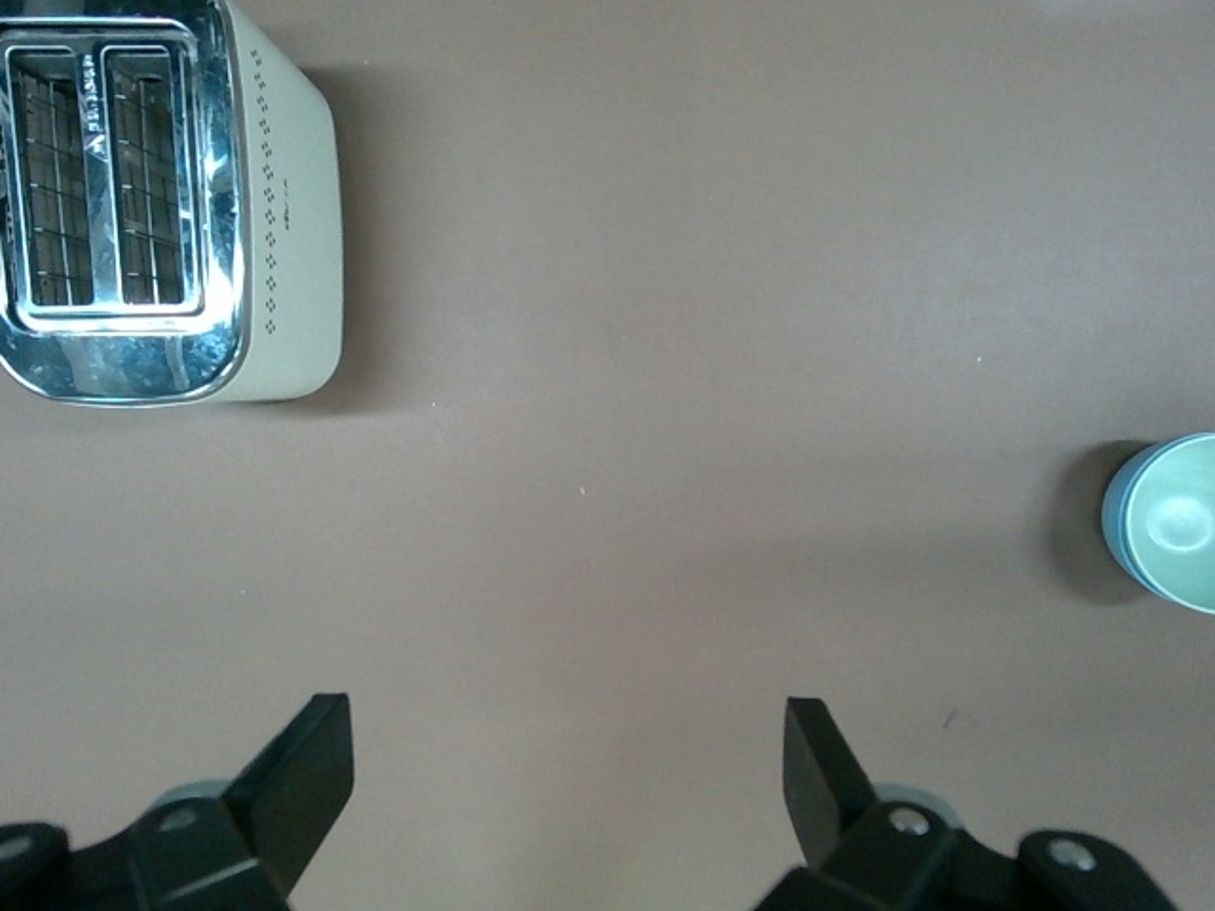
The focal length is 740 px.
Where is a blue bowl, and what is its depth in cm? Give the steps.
Pixel: (1158, 513)
Edge pixels: (1158, 445), (1158, 594)
Apparent span = 594 − 445 = 149 px
Physical span ≈ 11.7 cm
Distance = focal length × physical span ÷ apparent span = 740 × 11.7 ÷ 149 = 58.1 cm
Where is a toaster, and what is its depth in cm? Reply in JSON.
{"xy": [171, 204], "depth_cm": 45.4}
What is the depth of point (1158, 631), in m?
0.622
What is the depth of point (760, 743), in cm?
63.1
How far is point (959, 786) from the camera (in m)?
0.636
